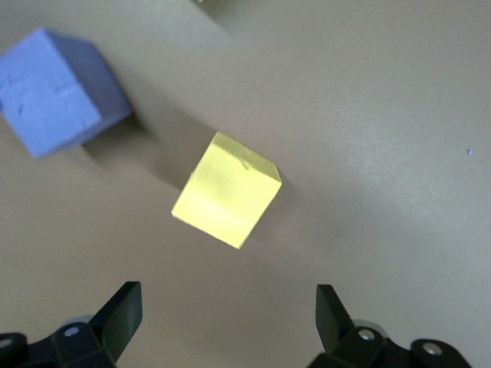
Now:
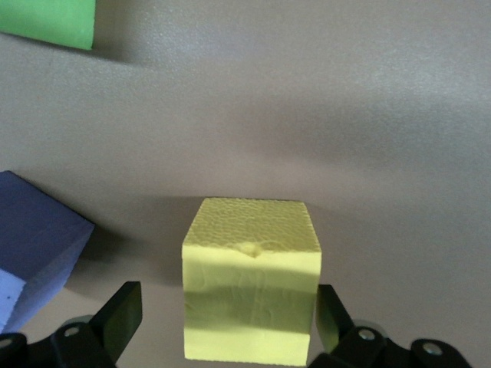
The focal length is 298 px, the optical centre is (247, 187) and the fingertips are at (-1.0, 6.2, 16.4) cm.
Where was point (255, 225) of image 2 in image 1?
[248, 157]
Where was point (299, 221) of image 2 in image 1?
[271, 168]
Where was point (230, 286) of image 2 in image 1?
[224, 178]
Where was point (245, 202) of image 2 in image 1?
[241, 145]
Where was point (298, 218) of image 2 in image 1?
[271, 167]
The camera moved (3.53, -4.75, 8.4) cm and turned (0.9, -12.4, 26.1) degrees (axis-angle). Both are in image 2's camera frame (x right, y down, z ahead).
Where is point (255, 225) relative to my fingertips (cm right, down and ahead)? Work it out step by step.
Match in image 1: (248, 157)
Lens distortion: small
Corrected for the turn = (248, 157) rotated by (-0.9, 12.4, -26.1) degrees = (299, 149)
Disparity in y = 149 - 225 = -76 px
Pixels from centre = 149 - 187 = -38 px
Depth = (focal length * move down - pixels from centre * move ahead) / disparity = (298 * (-4.75) - (-38) * 8.4) / (-76) = (-1415.5 - (-319.2)) / (-76) = -1096.3 / (-76) = 14.4 cm
Right of the camera = (x - centre x) * depth / focal length = (255 - 247) * 14.4 / 298 = 0.4 cm
Down from the camera = (y - centre y) * depth / focal length = (225 - 187) * 14.4 / 298 = 1.8 cm
From the fingertips = (right, down, depth) - fingertips = (0.4, 1.8, 14.4) - (-1.0, 6.2, 16.4) = (1.4, -4.4, -2.0) cm
Would closing now pinch that exact spot? no
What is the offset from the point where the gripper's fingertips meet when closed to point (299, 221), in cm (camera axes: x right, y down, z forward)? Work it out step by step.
Match in image 1: (271, 168)
Lens distortion: small
Corrected for the turn = (271, 168) rotated by (-0.9, 12.4, -26.1) degrees = (325, 148)
Disparity in y = 148 - 221 = -73 px
Pixels from centre = 148 - 187 = -39 px
Depth = (focal length * move down - pixels from centre * move ahead) / disparity = (298 * (-4.75) - (-39) * 8.4) / (-73) = (-1415.5 - (-327.6)) / (-73) = -1087.9 / (-73) = 14.9 cm
Right of the camera = (x - centre x) * depth / focal length = (299 - 247) * 14.9 / 298 = 2.6 cm
Down from the camera = (y - centre y) * depth / focal length = (221 - 187) * 14.9 / 298 = 1.7 cm
From the fingertips = (right, down, depth) - fingertips = (2.6, 1.7, 14.9) - (-1.0, 6.2, 16.4) = (3.6, -4.5, -1.5) cm
Would closing now pinch that exact spot? no
